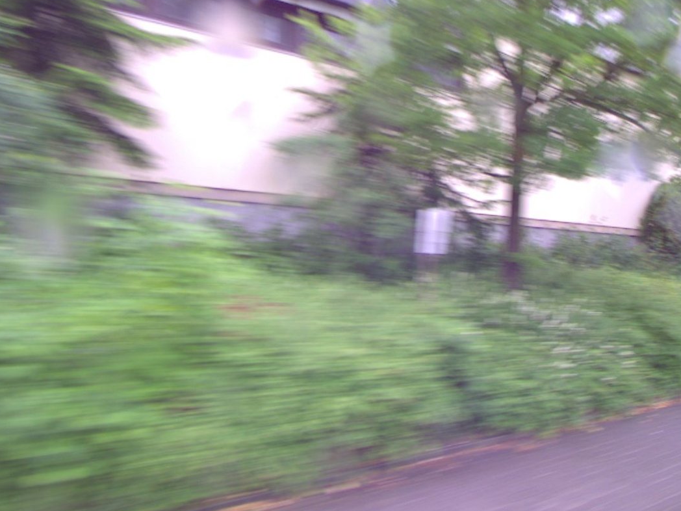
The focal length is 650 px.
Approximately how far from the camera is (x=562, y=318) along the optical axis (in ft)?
21.9

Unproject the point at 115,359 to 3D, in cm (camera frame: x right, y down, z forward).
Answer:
(-127, 57, 371)

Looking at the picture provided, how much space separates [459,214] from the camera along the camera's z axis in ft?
36.4

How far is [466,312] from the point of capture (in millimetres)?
6396

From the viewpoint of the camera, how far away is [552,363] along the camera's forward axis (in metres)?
5.93

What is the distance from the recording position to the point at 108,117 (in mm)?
7639

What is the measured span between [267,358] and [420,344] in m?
1.15

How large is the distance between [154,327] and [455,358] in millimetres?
2378

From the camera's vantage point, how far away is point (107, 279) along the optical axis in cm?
393

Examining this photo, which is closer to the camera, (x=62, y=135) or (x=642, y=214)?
(x=62, y=135)

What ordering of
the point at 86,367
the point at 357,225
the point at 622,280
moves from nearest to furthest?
the point at 86,367, the point at 357,225, the point at 622,280

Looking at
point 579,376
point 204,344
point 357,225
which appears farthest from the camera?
point 357,225

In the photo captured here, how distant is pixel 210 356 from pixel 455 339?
1970 millimetres

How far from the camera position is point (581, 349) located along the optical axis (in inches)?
247

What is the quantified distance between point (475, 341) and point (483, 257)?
556 cm

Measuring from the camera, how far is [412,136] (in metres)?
6.90

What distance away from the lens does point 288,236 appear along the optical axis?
9.63 m

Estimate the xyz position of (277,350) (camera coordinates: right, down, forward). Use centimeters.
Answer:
(-43, 62, 442)

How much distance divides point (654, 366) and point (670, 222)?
395 inches

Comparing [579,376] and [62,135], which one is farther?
[62,135]

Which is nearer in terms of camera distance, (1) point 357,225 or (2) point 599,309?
(2) point 599,309

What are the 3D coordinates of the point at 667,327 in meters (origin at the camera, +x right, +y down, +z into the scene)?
(3.94, 0.83, 7.56)

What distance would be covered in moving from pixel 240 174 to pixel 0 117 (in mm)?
5065
